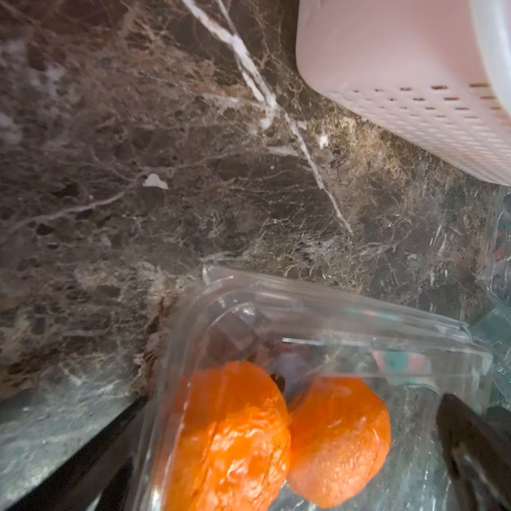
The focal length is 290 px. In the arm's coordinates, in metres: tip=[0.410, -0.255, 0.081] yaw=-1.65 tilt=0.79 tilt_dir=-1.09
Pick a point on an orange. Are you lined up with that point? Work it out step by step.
Orange: at (232, 453)
Where the gripper would land if lowered vertically: (213, 349)
Gap right in the image: about -0.013 m (as if seen from straight overhead; perspective puts the point's pixel right of the landing spot)
Gap up in the image: about -0.019 m
Image right, in the arm's axes = (cos(yaw), sin(yaw)) = (cos(-1.65), sin(-1.65)) = (-0.079, -0.997)
Image up, in the arm's axes = (-sin(yaw), cos(yaw)) = (0.997, -0.079)
Move = gap right * image right + gap up * image up = -0.013 * (-0.079, -0.997) + (-0.019) * (0.997, -0.079) = (-0.018, 0.014) m
Goal = tip + move = (0.410, -0.255) + (-0.018, 0.014) = (0.392, -0.241) m
Length of the move = sqrt((-0.018)^2 + 0.014^2) = 0.023 m
Lined up (within 0.02 m)? 0.023 >= 0.02, so no
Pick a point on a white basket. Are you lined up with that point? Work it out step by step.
White basket: at (428, 66)
Where the gripper would land if lowered vertically: (213, 349)
Gap right in the image: about 0.040 m
Gap up in the image: about 0.106 m
Image right, in the arm's axes = (cos(yaw), sin(yaw)) = (cos(-1.65), sin(-1.65)) = (-0.079, -0.997)
Image up, in the arm's axes = (-sin(yaw), cos(yaw)) = (0.997, -0.079)
Move = gap right * image right + gap up * image up = 0.040 * (-0.079, -0.997) + 0.106 * (0.997, -0.079) = (0.103, -0.048) m
Goal = tip + move = (0.410, -0.255) + (0.103, -0.048) = (0.513, -0.303) m
Length of the move = sqrt(0.103^2 + (-0.048)^2) = 0.114 m
Lined up (within 0.02 m)? 0.114 >= 0.02, so no
